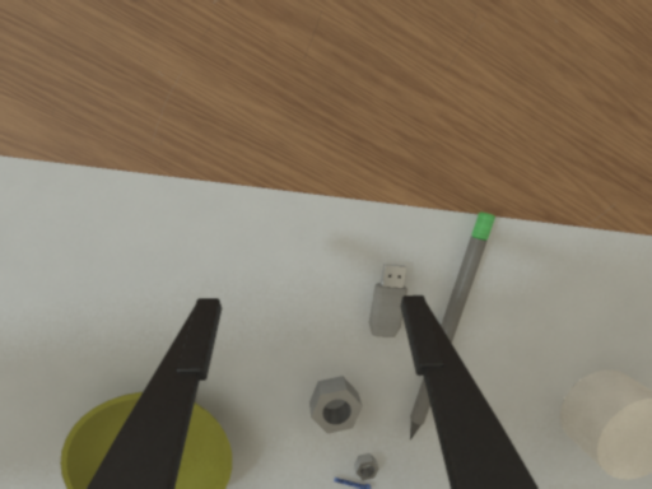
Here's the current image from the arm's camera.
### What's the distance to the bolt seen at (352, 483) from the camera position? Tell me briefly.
Maybe 0.231m.

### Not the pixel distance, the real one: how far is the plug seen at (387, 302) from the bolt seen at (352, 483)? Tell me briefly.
Best guess: 0.124m.

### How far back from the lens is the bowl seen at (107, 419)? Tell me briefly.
Maybe 0.197m.

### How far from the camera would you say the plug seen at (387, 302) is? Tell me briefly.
0.200m or so.

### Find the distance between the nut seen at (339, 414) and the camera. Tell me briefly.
Roughly 0.215m.

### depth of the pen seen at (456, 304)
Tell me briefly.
The camera is 0.206m from the pen seen at (456, 304).

